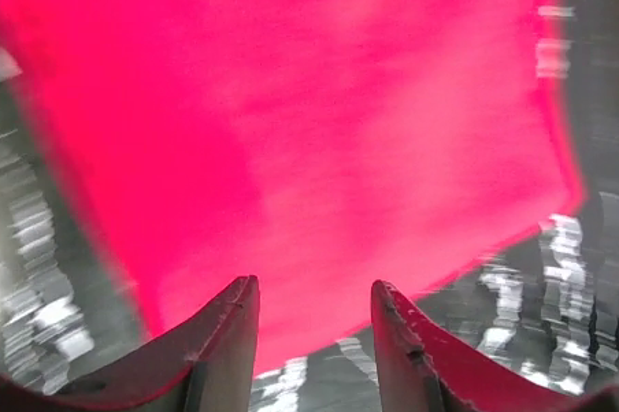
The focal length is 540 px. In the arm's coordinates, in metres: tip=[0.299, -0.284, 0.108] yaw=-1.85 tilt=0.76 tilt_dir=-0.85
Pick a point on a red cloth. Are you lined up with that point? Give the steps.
Red cloth: at (278, 85)
Where the gripper would land if lowered straight down: (235, 234)
Error right in the image: about 0.019 m
Error up in the image: about 0.056 m
Image right, in the arm's axes = (cos(yaw), sin(yaw)) = (cos(-1.85), sin(-1.85)) = (-0.276, -0.961)
Image up, in the arm's axes = (-sin(yaw), cos(yaw)) = (0.961, -0.276)
Move = error right * image right + error up * image up = 0.019 * (-0.276, -0.961) + 0.056 * (0.961, -0.276) = (0.049, -0.034) m
Target = tip + move = (0.299, -0.284) + (0.049, -0.034) = (0.348, -0.318) m
Distance to move = sqrt(0.049^2 + (-0.034)^2) = 0.060 m
Lined up (within 0.02 m)? 0.060 >= 0.02, so no
